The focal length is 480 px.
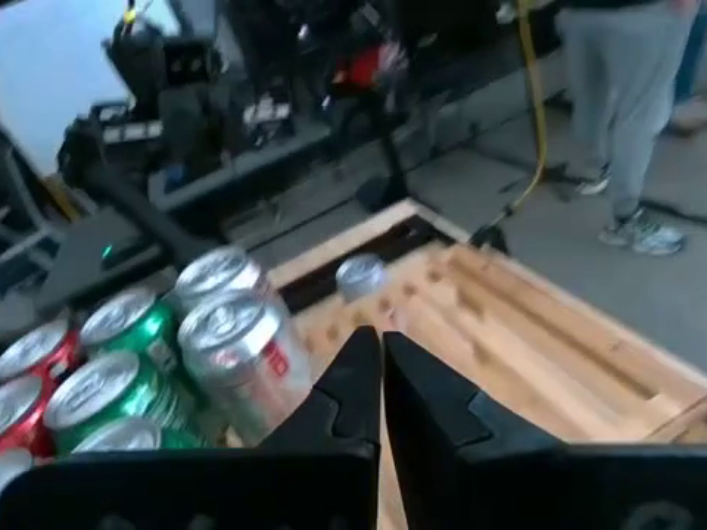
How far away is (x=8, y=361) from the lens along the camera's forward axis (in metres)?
0.317

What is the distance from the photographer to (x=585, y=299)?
1.784m

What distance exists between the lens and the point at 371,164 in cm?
358.9

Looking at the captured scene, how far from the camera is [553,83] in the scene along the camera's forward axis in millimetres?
3527

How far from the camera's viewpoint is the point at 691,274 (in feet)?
5.574

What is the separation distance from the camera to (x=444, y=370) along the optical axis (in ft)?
0.267

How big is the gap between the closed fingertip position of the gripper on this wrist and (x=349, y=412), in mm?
44

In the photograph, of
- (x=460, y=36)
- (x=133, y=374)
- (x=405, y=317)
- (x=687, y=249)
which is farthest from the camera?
(x=460, y=36)

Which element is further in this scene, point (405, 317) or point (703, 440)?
point (405, 317)

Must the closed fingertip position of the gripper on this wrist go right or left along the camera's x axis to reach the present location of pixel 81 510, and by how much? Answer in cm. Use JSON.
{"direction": "left", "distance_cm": 2.9}

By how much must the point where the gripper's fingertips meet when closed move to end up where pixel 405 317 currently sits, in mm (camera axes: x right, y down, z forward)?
(37, 27, 305)

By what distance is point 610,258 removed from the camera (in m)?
1.918

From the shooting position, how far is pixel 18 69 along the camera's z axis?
8.709ft

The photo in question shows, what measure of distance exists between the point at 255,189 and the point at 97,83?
231.6 cm

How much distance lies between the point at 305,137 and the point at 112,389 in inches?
37.68

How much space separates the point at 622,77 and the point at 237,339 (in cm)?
177.8

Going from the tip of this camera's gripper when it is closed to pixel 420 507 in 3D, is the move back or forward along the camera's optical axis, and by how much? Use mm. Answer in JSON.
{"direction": "back", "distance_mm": 36}

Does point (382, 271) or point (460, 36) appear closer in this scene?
point (382, 271)

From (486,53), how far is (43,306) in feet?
7.423

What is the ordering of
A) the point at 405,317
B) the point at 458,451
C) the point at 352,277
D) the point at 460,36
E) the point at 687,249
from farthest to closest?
1. the point at 460,36
2. the point at 687,249
3. the point at 352,277
4. the point at 405,317
5. the point at 458,451

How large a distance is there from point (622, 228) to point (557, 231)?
0.273 meters

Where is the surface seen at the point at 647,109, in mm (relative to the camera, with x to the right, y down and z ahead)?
(1008, -534, 1637)

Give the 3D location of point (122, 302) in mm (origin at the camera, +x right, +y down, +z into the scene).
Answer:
(-163, 27, 332)

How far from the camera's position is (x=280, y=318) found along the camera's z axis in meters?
0.278

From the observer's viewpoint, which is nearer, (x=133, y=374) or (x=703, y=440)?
(x=133, y=374)

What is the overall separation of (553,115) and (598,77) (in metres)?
1.667

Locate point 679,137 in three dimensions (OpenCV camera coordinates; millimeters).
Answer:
(1698, -664, 2484)
